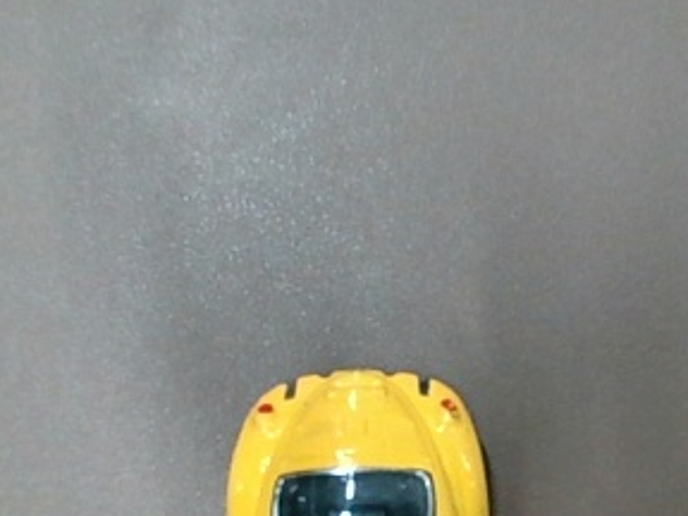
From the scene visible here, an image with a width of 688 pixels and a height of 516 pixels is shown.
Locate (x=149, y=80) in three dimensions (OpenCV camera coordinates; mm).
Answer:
(-38, -34, 190)

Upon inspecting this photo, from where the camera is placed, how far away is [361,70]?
0.187 meters

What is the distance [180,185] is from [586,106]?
81 millimetres

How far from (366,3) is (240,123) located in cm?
3.4

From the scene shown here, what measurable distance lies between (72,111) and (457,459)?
103 millimetres

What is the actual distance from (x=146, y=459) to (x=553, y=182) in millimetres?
97

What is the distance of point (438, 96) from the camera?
0.186m

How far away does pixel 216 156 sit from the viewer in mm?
188

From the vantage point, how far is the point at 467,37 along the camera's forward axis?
0.187 m

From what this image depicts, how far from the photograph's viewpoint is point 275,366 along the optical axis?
7.18 inches

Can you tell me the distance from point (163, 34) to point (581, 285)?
0.096 metres

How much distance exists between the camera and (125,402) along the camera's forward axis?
18.4 centimetres

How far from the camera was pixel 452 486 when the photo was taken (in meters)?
0.148

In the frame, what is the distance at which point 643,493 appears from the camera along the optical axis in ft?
0.573

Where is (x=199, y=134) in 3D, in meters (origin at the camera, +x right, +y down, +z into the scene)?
(-0.028, -0.024, 0.188)

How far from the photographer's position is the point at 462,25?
0.187m

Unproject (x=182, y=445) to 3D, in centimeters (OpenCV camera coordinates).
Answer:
(-3.1, 3.7, 18.2)

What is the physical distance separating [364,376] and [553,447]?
1.86 inches
